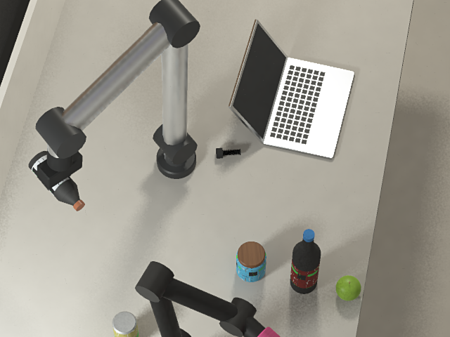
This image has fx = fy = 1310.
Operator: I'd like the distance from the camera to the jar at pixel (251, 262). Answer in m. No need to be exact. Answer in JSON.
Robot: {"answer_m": 3.6}
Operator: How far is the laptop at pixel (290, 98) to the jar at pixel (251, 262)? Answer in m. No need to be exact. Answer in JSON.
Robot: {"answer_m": 0.6}
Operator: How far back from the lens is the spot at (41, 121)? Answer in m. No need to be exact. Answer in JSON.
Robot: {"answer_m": 3.3}
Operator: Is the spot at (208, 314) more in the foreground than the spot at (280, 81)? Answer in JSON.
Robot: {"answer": true}
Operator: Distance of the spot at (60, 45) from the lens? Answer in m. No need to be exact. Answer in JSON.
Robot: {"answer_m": 4.1}
